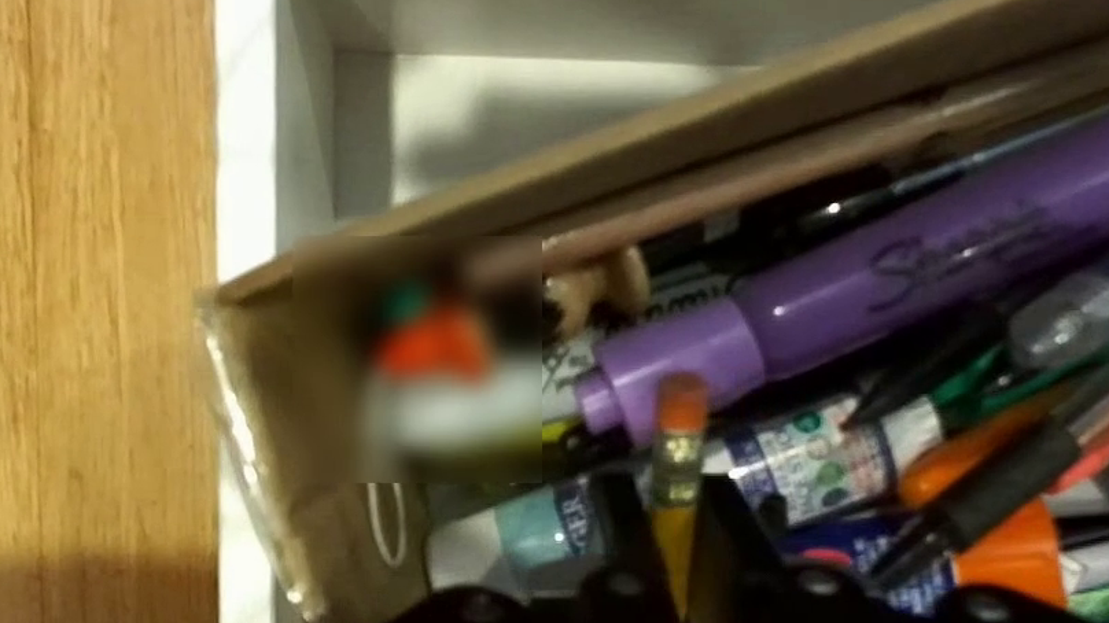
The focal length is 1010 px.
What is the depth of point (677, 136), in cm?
13.4
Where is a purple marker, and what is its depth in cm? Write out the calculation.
Pixel: (971, 240)
Edges: (949, 186), (995, 290)
Size in pixels = sqrt((995 - 949)**2 + (290 - 186)**2) = 114 px
Actual size ~ 1.7 cm
Depth = focal length * actual size / size in pixels = 1010 * 1.7 / 114 = 15.1 cm
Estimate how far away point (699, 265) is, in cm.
17.1
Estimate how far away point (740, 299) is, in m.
0.156
